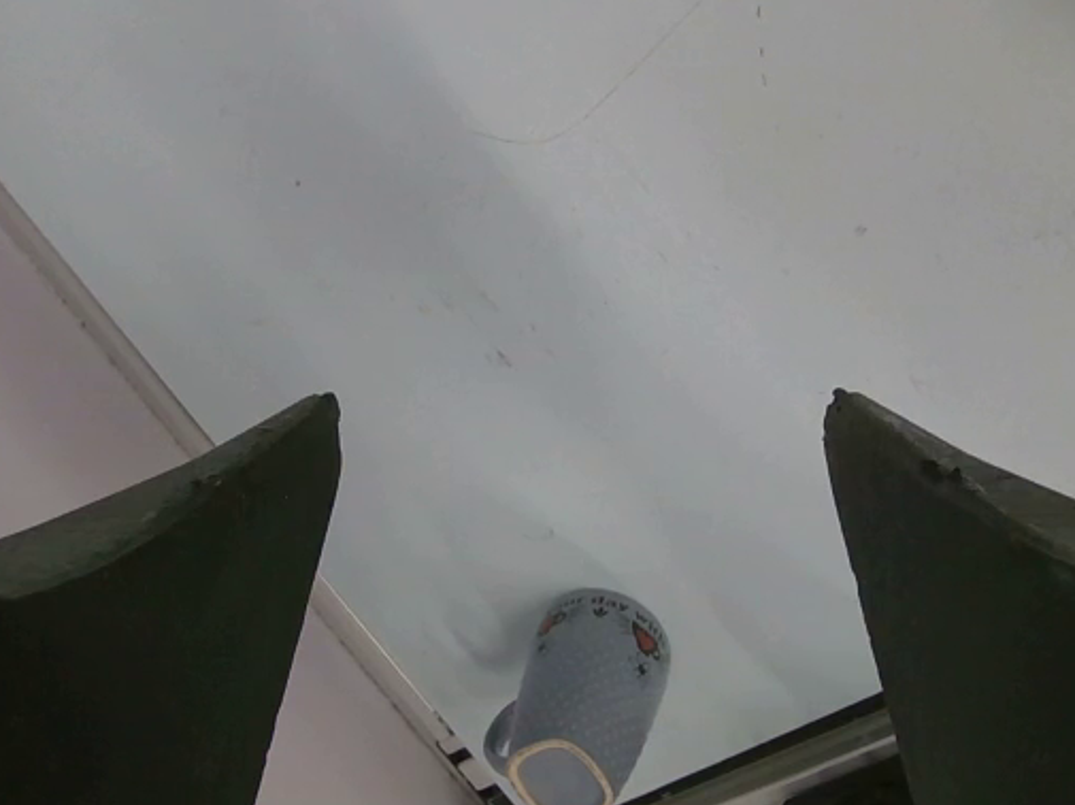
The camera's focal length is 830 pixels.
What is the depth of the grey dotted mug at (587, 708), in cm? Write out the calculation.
Actual size ~ 6.1 cm
Edge pixels: (523, 677), (645, 737)
Apparent size = sqrt((645 - 523)**2 + (737 - 677)**2) = 136 px
Depth = focal length * actual size / apparent size = 830 * 6.1 / 136 = 37.2 cm
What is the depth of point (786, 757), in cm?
42.1
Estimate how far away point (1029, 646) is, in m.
0.080
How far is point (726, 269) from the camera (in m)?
0.357
